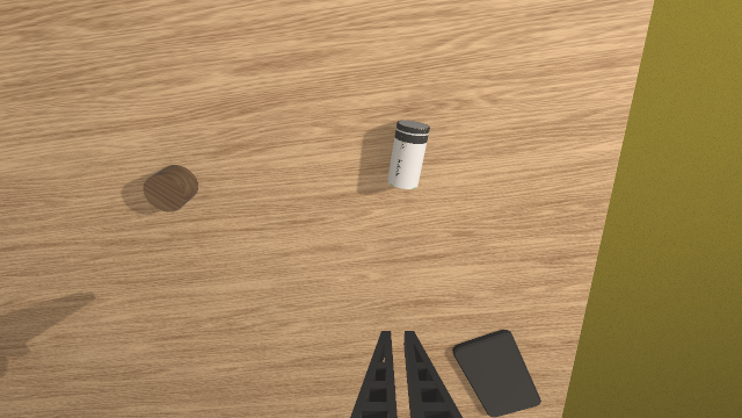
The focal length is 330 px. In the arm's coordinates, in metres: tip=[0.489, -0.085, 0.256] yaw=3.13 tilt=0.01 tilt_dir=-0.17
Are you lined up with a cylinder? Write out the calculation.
Cylinder: at (171, 188)
Spot straight below the gripper: (384, 168)
Error right in the picture ≈ -0.177 m
Error up in the picture ≈ -0.008 m
Picture right, in the arm's axes = (cos(yaw), sin(yaw)) = (cos(3.13), sin(3.13)) = (-1.000, 0.012)
Picture up, in the arm's axes = (-sin(yaw), cos(yaw)) = (-0.012, -1.000)
Move = error right × picture right + error up × picture up = -0.177 × (-1.000, 0.012) + (-0.008) × (-0.012, -1.000) = (0.177, 0.006) m
New position = tip + move = (0.489, -0.085) + (0.177, 0.006) = (0.666, -0.079) m
Distance to move = √(0.177² + 0.006²) = 0.177 m
Lined up (within 0.02 m)? 0.177 ≥ 0.02, so no
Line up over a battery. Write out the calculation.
Battery: at (407, 153)
Spot straight below the gripper: (384, 168)
Error right in the picture ≈ 0.016 m
Error up in the picture ≈ 0.022 m
Picture right, in the arm's axes = (cos(yaw), sin(yaw)) = (cos(3.13), sin(3.13)) = (-1.000, 0.012)
Picture up, in the arm's axes = (-sin(yaw), cos(yaw)) = (-0.012, -1.000)
Move = error right × picture right + error up × picture up = 0.016 × (-1.000, 0.012) + 0.022 × (-0.012, -1.000) = (-0.016, -0.022) m
New position = tip + move = (0.489, -0.085) + (-0.016, -0.022) = (0.473, -0.107) m
Distance to move = √((-0.016)² + (-0.022)²) = 0.027 m
Already lined up (within 0.02 m)? 0.027 ≥ 0.02, so no
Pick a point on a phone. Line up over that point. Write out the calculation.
Phone: at (497, 373)
Spot straight below the gripper: (384, 168)
Error right in the picture ≈ 0.139 m
Error up in the picture ≈ -0.256 m
Picture right, in the arm's axes = (cos(yaw), sin(yaw)) = (cos(3.13), sin(3.13)) = (-1.000, 0.012)
Picture up, in the arm's axes = (-sin(yaw), cos(yaw)) = (-0.012, -1.000)
Move = error right × picture right + error up × picture up = 0.139 × (-1.000, 0.012) + (-0.256) × (-0.012, -1.000) = (-0.136, 0.258) m
New position = tip + move = (0.489, -0.085) + (-0.136, 0.258) = (0.353, 0.173) m
Distance to move = √((-0.136)² + 0.258²) = 0.292 m
Already lined up (within 0.02 m)? 0.292 ≥ 0.02, so no
